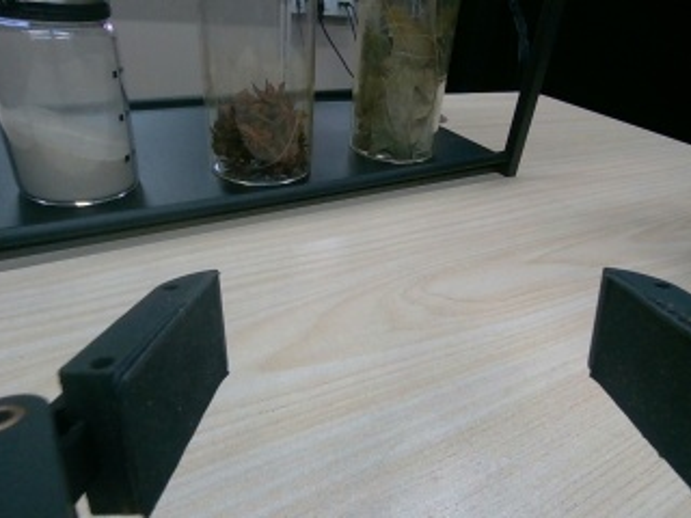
### How distant is the white jar at pixel <59, 102> from the spot at pixel <681, 316>?
1. 249 millimeters
2. 129 millimeters
3. 67 millimeters
1

### Please give distance of the spot at pixel <584, 471> from the spot at pixel <214, 355>.
1. 178 millimeters
2. 123 millimeters
3. 85 millimeters
4. 258 millimeters
2

### Give the depth of the white jar at pixel <59, 102> relative to the camera.
1. 149 millimeters
2. 320 millimeters
3. 101 millimeters
4. 218 millimeters
4

### Less than 140 millimeters between the lens and the spot at pixel <204, 283>?
1. No
2. Yes
2

